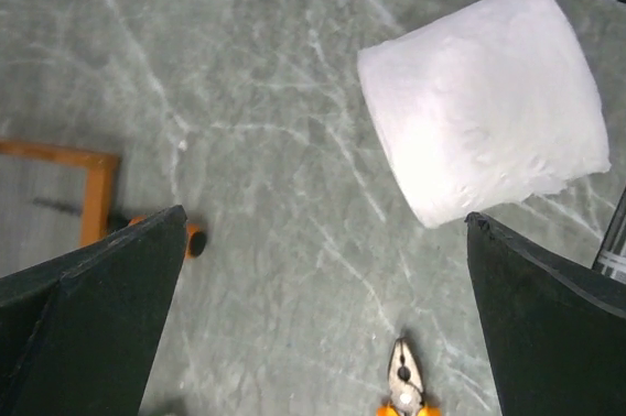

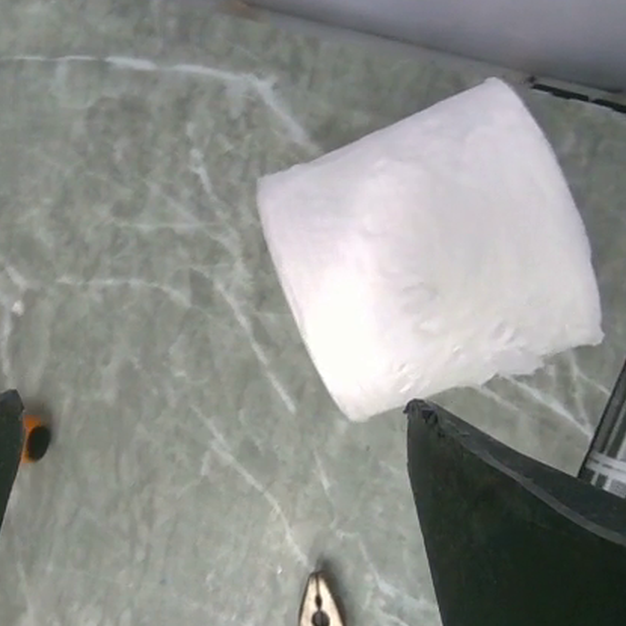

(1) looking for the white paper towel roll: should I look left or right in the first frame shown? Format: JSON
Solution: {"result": "right"}
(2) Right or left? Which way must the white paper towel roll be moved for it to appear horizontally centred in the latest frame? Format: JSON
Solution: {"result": "left"}
